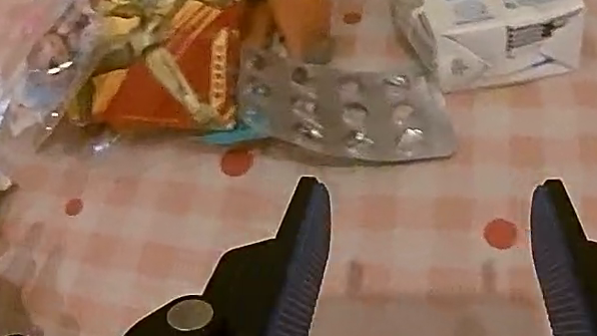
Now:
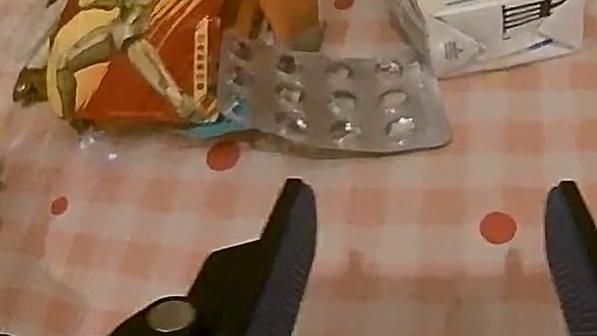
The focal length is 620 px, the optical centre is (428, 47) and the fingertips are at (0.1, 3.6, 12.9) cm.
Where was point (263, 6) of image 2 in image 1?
[278, 19]
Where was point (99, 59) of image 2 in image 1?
[118, 66]
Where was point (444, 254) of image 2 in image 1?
[451, 258]
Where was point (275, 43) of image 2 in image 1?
[289, 55]
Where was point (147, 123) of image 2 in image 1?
[164, 129]
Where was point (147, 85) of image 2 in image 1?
[165, 92]
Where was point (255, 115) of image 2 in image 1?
[272, 123]
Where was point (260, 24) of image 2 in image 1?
[273, 36]
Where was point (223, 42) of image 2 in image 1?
[241, 53]
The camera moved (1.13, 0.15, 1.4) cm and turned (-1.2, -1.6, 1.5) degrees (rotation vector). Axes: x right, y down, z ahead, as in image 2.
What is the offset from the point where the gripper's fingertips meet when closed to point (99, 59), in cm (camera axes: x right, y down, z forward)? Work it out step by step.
Match in image 1: (118, 66)
Lens distortion: too large to triangulate
Depth ≈ 23.5 cm
Right of the camera ≈ -13.9 cm
Down from the camera ≈ 0.5 cm
From the fingertips = (right, down, depth) - fingertips = (-13.9, 0.5, 23.5) - (0.1, 3.6, 12.9) = (-14.0, -3.1, 10.6) cm
Would closing now pinch that exact spot? no
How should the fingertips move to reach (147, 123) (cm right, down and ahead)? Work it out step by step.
Match in image 1: (164, 129)
Lens distortion: too large to triangulate
Depth ≈ 23.9 cm
Right of the camera ≈ -11.8 cm
Down from the camera ≈ 3.2 cm
From the fingertips = (right, down, depth) - fingertips = (-11.8, 3.2, 23.9) - (0.1, 3.6, 12.9) = (-11.9, -0.4, 11.0) cm
Would closing now pinch that exact spot? no
